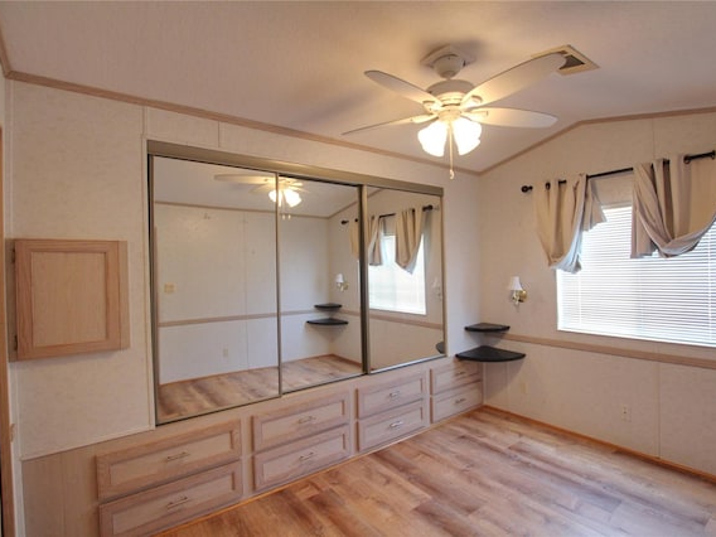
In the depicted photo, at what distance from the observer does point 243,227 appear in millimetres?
2973

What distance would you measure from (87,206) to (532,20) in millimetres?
2421

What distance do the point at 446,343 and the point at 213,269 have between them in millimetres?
2307

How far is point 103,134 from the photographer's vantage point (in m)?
2.11

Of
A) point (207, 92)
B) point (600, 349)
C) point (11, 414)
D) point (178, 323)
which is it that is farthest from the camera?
point (600, 349)

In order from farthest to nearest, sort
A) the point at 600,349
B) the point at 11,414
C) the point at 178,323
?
the point at 600,349, the point at 178,323, the point at 11,414

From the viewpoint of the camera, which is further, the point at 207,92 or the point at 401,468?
the point at 401,468

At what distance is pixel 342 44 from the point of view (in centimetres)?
189

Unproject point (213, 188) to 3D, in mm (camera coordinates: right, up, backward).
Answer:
(-1022, 569, -2713)

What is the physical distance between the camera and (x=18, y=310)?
186 cm

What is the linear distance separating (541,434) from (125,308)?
348 cm

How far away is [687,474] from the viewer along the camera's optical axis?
266cm

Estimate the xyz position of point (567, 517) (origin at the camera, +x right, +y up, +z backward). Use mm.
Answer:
(1290, -1527, -2271)

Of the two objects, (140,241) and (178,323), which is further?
(178,323)

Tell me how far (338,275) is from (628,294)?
7.96ft

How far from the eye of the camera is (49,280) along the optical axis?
193 cm

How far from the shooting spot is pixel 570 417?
3.40 meters

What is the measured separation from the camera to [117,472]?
2.11 metres

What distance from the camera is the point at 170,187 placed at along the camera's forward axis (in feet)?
8.00

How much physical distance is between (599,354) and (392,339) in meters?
1.79

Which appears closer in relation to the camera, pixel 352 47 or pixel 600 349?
pixel 352 47

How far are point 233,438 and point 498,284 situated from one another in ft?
9.57

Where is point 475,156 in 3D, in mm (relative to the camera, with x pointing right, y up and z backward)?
(1162, 1094, -3663)
